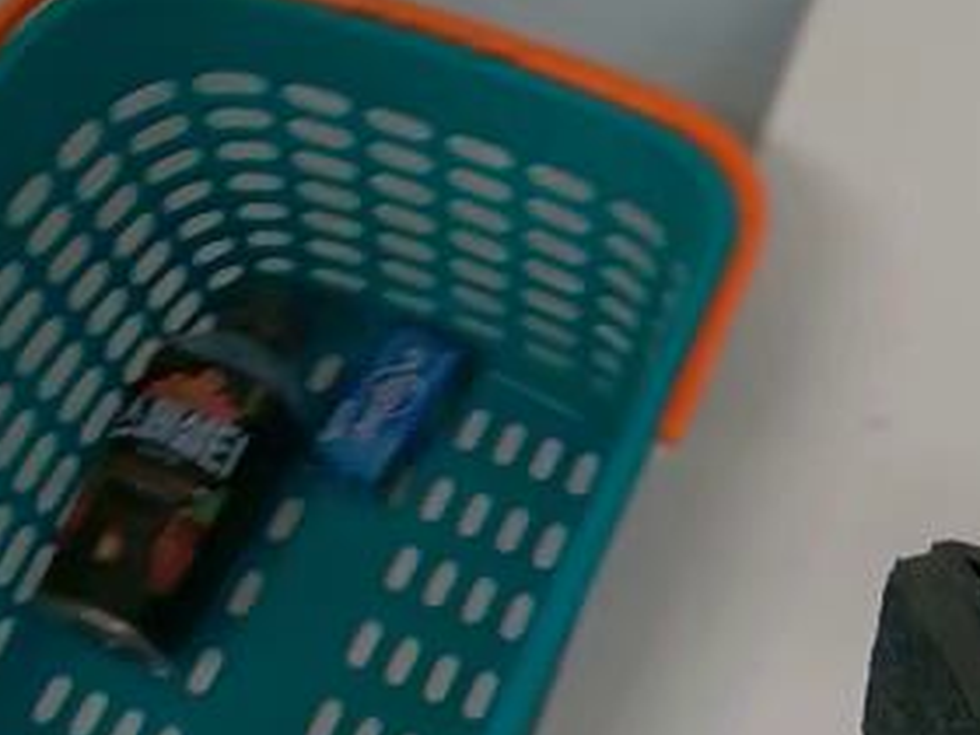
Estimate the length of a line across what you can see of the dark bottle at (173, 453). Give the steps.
True span ~ 7.1 cm
Edge pixels: (112, 421), (267, 502)
Span in pixels = sqrt((267 - 112)**2 + (502 - 421)**2) = 175 px
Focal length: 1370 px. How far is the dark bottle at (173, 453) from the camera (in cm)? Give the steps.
Distance = focal length * true span / span in pixels = 1370 * 7.1 / 175 = 55.6 cm
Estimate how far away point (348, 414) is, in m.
0.600
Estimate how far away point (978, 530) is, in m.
0.439
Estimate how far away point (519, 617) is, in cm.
58.0
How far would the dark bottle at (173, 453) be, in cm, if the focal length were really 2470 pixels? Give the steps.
Distance = focal length * true span / span in pixels = 2470 * 7.1 / 175 = 100.2 cm
